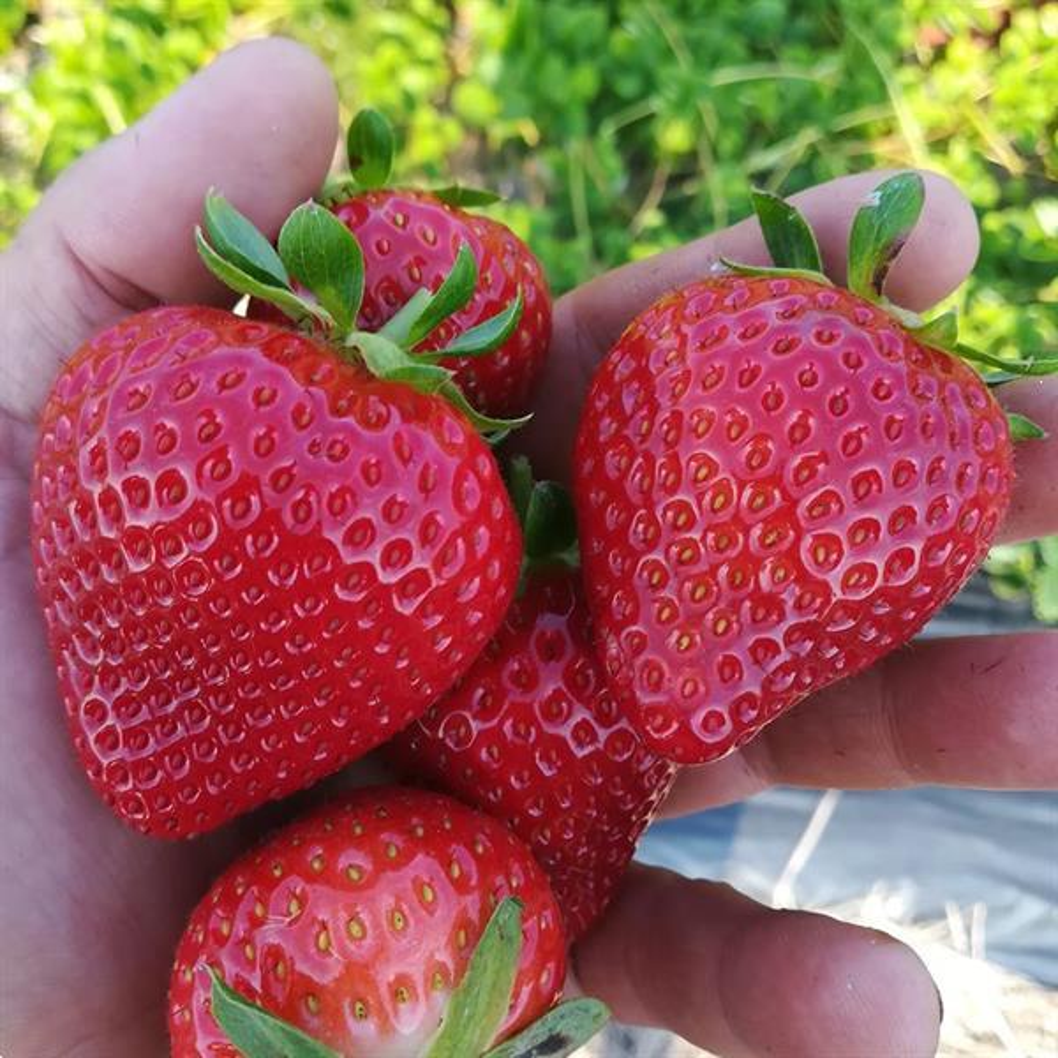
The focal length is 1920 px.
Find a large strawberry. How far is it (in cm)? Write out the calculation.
Location: (260, 535)
Endpoints: (175, 831), (344, 228)
Span in the image = √((344 - 175)² + (831 - 228)²) = 626 px
True span ≈ 7.2 cm
Distance = focal length × true span / span in the image = 1920 × 7.2 / 626 = 22.1 cm
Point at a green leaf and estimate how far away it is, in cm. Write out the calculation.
Location: (258, 286)
Endpoints: (194, 240), (332, 327)
Span in the image = √((332 - 194)² + (327 - 240)²) = 163 px
True span ≈ 1.8 cm
Distance = focal length × true span / span in the image = 1920 × 1.8 / 163 = 21.2 cm
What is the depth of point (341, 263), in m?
0.219
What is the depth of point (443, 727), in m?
0.244
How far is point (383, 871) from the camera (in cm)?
21.9
